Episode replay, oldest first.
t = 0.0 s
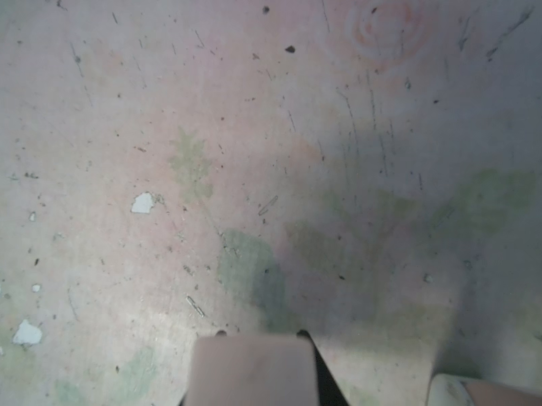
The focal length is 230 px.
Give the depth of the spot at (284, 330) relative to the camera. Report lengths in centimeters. 11.6 centimeters.
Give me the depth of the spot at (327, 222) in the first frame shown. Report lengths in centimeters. 11.5 centimeters.
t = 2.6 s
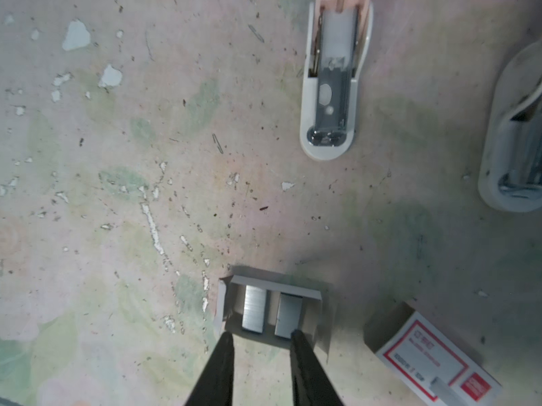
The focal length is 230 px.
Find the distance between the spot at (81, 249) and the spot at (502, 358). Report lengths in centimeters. 25.2 centimeters.
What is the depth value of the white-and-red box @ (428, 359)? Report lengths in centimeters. 11.2 centimeters.
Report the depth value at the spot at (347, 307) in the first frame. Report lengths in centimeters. 11.6 centimeters.
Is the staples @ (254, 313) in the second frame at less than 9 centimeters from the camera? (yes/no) No.
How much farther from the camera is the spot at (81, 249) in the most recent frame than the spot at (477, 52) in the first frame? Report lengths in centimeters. 3.2 centimeters.
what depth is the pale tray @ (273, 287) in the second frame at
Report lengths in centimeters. 12.9 centimeters.
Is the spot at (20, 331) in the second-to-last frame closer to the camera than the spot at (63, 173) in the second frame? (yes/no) Yes.
